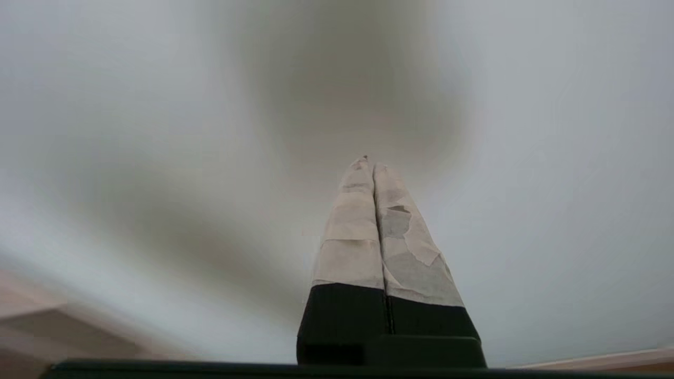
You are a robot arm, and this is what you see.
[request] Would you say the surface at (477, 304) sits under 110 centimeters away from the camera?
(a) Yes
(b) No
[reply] a
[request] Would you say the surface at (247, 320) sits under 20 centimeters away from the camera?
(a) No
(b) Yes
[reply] a
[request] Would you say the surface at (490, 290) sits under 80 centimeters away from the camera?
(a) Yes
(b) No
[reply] a
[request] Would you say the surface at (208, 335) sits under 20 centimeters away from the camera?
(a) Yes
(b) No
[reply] b
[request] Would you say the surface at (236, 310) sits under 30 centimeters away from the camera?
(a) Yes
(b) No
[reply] b
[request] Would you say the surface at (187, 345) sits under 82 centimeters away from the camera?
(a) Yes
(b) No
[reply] a
